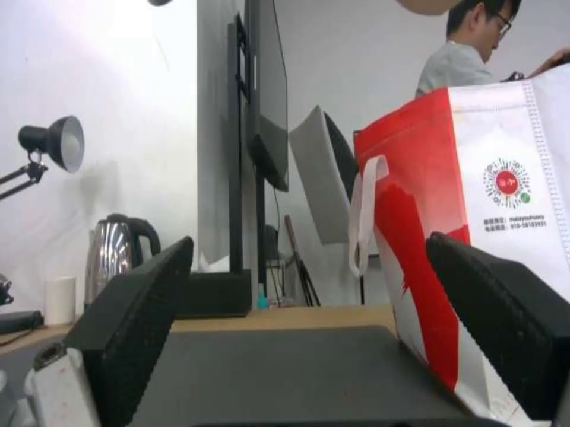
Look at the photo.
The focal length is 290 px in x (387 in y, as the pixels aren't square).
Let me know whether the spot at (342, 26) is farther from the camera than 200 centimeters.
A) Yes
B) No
A
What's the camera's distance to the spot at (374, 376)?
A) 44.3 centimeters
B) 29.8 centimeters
A
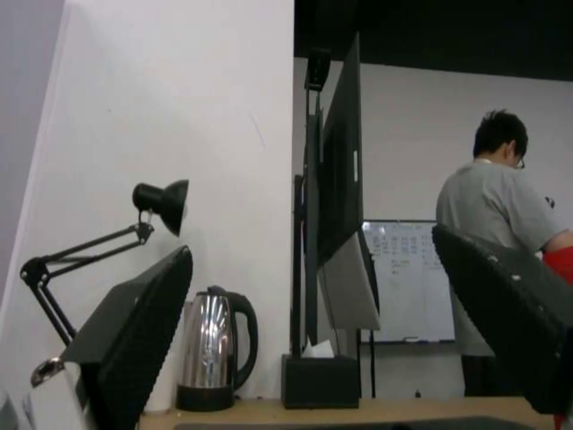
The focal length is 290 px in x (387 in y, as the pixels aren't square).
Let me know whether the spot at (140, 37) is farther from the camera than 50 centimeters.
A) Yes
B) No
A
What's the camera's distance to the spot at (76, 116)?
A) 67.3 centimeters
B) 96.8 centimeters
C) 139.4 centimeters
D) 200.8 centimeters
B
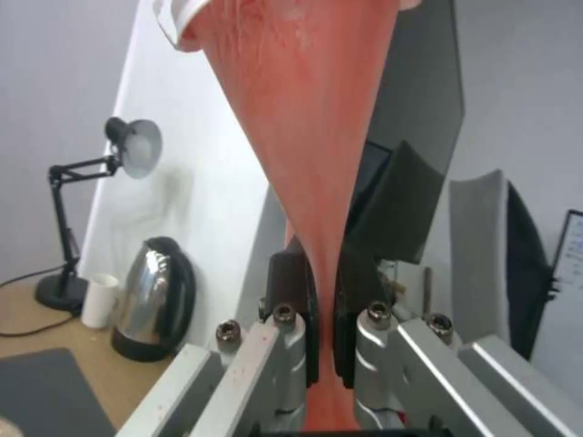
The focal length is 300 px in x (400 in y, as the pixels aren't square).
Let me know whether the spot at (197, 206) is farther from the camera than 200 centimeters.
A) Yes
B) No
B
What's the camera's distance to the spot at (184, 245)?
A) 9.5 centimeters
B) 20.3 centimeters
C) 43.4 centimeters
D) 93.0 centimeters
D
